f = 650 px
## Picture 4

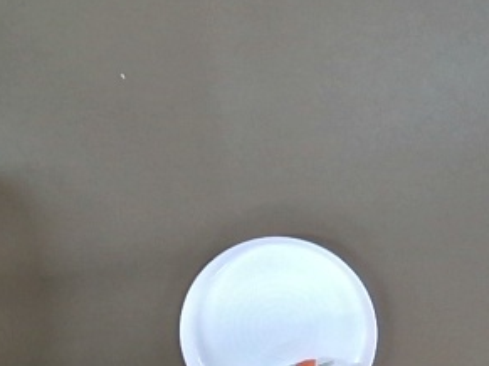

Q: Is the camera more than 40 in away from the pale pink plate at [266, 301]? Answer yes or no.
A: No.
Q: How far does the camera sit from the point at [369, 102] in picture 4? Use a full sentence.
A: The depth of the point at [369, 102] in picture 4 is 23.3 in.
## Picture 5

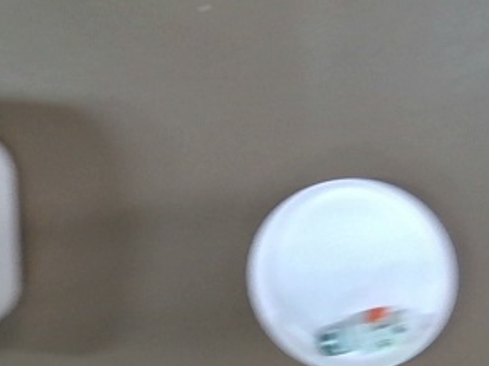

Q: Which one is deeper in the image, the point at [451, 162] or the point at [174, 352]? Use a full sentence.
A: Of the point at [174, 352] and the point at [451, 162], the one sitting further away is the point at [174, 352].
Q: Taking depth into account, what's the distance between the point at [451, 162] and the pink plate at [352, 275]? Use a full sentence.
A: Taking depth into account, the point at [451, 162] and the pink plate at [352, 275] are 5.4 in apart.
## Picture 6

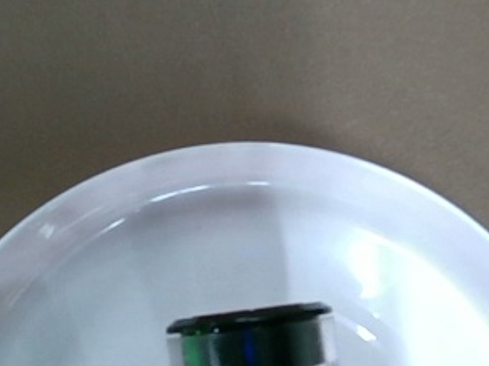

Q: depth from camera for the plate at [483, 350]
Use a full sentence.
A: The plate at [483, 350] has a depth from the camera of 6.6 in.
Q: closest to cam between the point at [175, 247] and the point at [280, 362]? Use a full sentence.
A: The nearer to the camera, of the point at [175, 247] and the point at [280, 362], is the point at [280, 362].
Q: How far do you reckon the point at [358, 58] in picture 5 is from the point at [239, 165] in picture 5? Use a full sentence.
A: A string stretched from the point at [358, 58] in picture 5 to the point at [239, 165] in picture 5 would measure 5.8 in.
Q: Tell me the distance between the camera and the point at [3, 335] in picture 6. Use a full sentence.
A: The estimated depth of the point at [3, 335] in picture 6 from the camera is 6.6 in.
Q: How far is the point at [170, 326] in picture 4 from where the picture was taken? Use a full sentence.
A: The distance between the camera and the point at [170, 326] in picture 4 comes out to 24.8 in.
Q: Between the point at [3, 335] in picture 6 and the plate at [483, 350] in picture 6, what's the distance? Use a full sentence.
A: The Euclidean distance from the point at [3, 335] in picture 6 to the plate at [483, 350] in picture 6 measures 4.9 in.
